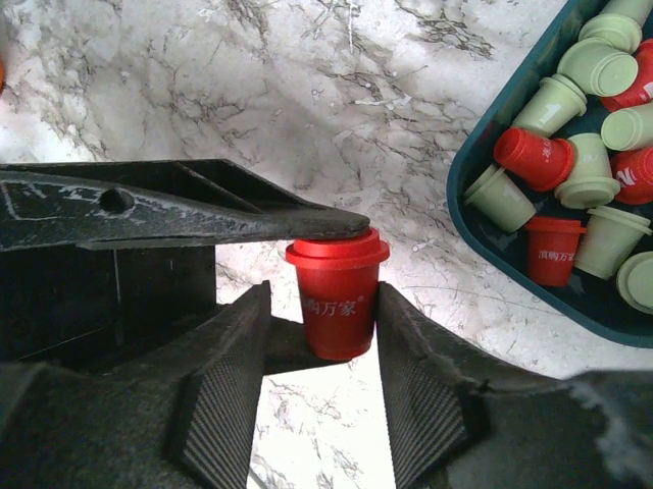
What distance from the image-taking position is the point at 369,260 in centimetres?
13.0

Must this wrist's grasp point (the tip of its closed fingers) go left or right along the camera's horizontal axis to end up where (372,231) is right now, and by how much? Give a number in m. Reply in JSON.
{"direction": "right", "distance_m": 0.021}

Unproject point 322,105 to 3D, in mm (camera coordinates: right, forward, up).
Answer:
(-5, 350, 124)

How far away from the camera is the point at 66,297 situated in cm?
13.6

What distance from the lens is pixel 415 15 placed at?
334mm

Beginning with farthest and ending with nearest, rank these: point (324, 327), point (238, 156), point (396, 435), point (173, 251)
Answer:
point (238, 156) > point (173, 251) > point (324, 327) > point (396, 435)

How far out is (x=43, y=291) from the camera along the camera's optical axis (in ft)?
0.42

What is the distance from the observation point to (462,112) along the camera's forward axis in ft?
1.03

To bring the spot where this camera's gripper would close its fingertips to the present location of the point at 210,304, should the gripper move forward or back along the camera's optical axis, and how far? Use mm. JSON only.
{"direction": "forward", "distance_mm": 42}

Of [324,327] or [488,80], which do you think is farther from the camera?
[488,80]

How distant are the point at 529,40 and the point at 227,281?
31.7cm

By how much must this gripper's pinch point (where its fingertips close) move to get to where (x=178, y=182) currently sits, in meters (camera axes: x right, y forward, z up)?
(-0.054, 0.010, 0.043)

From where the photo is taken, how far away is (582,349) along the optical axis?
273 millimetres

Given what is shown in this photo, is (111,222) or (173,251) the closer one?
(111,222)

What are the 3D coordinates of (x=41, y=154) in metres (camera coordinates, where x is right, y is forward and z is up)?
(-0.327, 0.451, 0.105)

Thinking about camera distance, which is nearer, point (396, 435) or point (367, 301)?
point (396, 435)

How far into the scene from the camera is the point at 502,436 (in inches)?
1.97

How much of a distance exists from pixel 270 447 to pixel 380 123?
285 mm

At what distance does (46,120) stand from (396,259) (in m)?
0.43

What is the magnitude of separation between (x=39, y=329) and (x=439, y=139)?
0.935 ft

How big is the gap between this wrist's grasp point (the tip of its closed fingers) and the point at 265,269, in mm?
209

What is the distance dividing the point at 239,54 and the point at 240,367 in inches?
14.16

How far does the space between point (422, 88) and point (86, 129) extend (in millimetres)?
358

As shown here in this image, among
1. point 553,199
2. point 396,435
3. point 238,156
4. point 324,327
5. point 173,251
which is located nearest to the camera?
point 396,435

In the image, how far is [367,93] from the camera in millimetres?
339

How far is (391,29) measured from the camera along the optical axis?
33.9 centimetres

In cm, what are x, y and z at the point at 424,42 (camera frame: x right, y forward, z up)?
(8.0, 32.9, 16.9)
